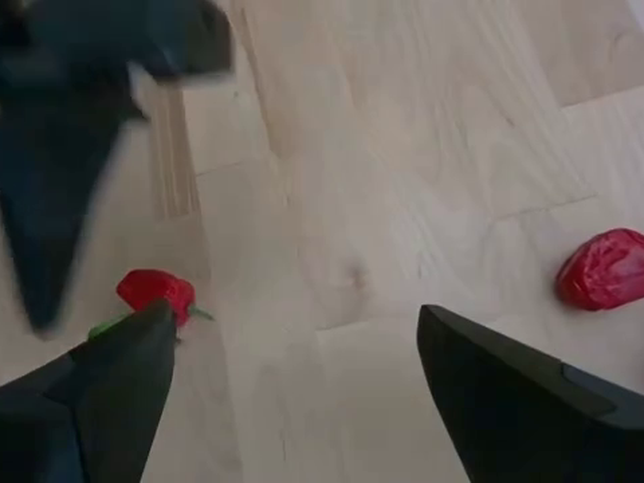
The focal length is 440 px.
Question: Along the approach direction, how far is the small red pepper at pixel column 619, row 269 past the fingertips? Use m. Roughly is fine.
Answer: 0.06 m

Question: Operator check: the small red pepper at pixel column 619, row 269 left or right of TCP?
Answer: right

